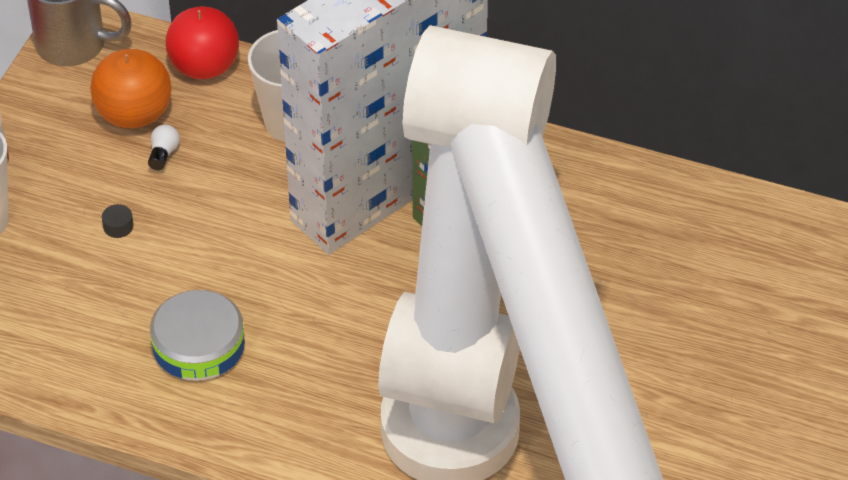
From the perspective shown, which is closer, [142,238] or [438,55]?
[438,55]

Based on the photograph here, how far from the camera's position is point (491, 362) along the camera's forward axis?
81.15 inches

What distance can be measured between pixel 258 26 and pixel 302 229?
596 millimetres

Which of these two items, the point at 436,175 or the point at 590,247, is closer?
the point at 436,175

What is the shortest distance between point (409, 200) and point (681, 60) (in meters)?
0.455

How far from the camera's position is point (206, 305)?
2248 millimetres

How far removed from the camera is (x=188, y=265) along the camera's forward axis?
2.324 m

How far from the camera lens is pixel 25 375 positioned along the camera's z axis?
7.349 ft

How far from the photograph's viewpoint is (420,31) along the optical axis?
221.0cm

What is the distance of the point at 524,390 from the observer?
2.228 meters

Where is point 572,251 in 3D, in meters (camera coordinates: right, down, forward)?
(0.116, 0.009, 1.919)

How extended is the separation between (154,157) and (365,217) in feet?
0.720

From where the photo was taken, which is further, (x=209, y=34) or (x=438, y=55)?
(x=209, y=34)

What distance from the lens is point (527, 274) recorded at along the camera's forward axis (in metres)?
1.907

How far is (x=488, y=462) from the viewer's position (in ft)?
7.033

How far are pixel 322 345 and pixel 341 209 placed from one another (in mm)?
132

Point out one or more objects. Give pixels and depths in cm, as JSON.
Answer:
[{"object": "can", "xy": [197, 335], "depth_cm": 222.5}, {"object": "box", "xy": [354, 107], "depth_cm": 221.1}]

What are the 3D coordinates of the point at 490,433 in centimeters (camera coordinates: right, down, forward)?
(5.8, 17.0, 215.4)
